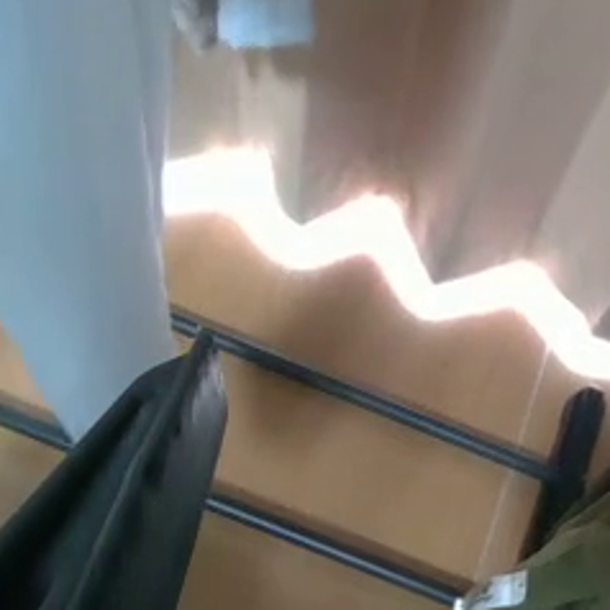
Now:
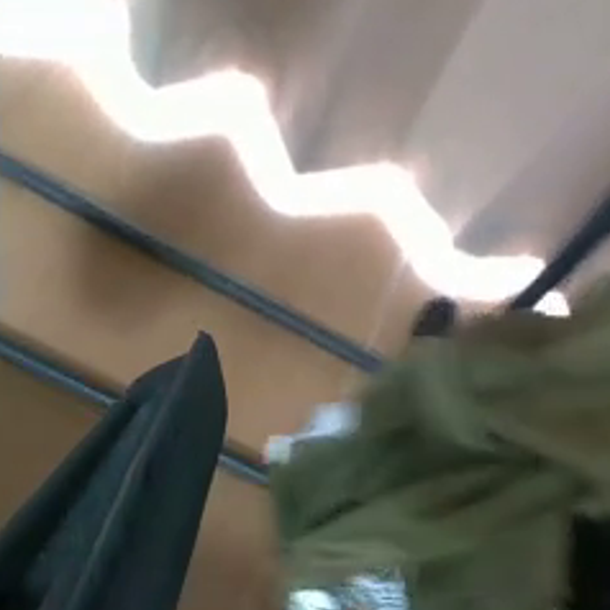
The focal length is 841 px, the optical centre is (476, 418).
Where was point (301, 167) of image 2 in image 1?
[439, 277]
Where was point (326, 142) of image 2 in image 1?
[461, 249]
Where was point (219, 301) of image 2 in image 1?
[375, 420]
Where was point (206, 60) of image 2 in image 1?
[344, 190]
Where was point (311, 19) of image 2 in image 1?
[438, 149]
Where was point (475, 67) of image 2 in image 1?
[601, 172]
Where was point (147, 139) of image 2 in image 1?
[298, 269]
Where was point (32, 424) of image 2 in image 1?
[222, 552]
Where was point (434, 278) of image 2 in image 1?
[579, 365]
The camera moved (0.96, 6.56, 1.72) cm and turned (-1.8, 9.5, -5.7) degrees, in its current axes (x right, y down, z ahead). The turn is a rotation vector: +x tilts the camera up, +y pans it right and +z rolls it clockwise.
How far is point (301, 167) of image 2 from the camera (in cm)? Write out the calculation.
Same point in image 1: (439, 277)
Lens distortion: small
Without the rotation = (439, 277) rotated by (1.8, -9.5, 5.7) degrees = (313, 236)
Disparity in y = 236 - 167 = 69 px
Pixels from centre = 236 - 418 = -182 px
Depth = (focal length * move down - pixels from centre * move ahead) / disparity = (841 * 6.56 - (-182) * 1.72) / 69 = (5516.96 - (-313.04)) / 69 = 5830 / 69 = 84.5 cm
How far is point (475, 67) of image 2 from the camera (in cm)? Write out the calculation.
Same point in image 1: (601, 172)
Lens distortion: small
Without the rotation = (601, 172) rotated by (1.8, -9.5, 5.7) degrees = (486, 153)
Disparity in y = 153 - 67 = 86 px
Pixels from centre = 153 - 418 = -265 px
Depth = (focal length * move down - pixels from centre * move ahead) / disparity = (841 * 6.56 - (-265) * 1.72) / 86 = (5516.96 - (-455.8)) / 86 = 5972.76 / 86 = 69.5 cm
